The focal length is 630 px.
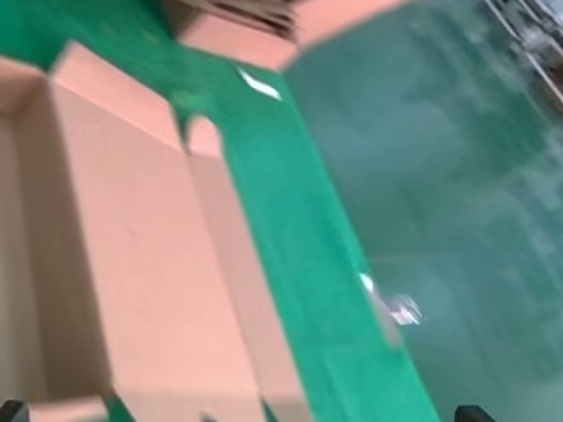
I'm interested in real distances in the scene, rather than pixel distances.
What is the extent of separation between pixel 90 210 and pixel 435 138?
118.12 inches

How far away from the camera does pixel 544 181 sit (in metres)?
4.06

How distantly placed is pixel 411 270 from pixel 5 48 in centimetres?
199.9

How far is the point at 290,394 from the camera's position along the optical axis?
0.51 metres

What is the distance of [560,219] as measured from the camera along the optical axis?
12.604ft

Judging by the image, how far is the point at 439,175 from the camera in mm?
3003

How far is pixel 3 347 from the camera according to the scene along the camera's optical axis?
1.206ft

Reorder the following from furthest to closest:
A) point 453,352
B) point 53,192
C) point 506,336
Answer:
point 506,336 → point 453,352 → point 53,192

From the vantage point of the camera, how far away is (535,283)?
304.0 cm

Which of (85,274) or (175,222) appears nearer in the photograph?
(85,274)

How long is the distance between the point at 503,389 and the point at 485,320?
0.913 feet

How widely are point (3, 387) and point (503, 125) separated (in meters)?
4.16

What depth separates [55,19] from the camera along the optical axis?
561 mm

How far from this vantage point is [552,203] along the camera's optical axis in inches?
153.89

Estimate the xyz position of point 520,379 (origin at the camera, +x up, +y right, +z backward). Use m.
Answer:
(-0.616, 0.872, -2.433)

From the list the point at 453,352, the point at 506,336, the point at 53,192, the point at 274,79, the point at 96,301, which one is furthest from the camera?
the point at 506,336

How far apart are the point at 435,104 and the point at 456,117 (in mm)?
194

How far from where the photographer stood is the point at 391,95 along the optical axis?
316.9cm

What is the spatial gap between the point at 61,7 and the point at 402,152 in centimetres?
240.5

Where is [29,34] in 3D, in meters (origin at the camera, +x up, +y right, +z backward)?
(0.156, -0.223, -0.526)

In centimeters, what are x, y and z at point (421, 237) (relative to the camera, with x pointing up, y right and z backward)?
(-10.0, 54.4, -254.2)

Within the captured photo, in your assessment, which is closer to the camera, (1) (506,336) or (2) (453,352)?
(2) (453,352)

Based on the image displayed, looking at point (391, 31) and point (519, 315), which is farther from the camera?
point (391, 31)
